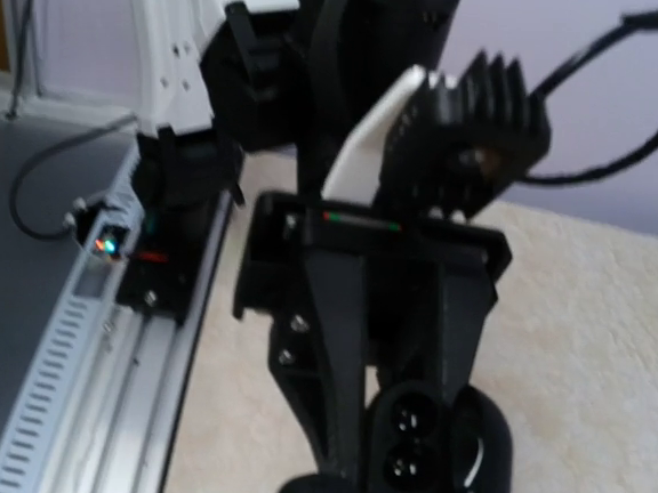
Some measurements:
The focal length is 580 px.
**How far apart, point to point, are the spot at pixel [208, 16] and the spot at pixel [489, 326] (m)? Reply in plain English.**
Close to 0.429 meters.

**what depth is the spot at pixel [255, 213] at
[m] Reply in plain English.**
It's roughly 0.204 meters from the lens.

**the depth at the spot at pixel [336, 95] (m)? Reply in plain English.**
I'd estimate 0.240 meters.

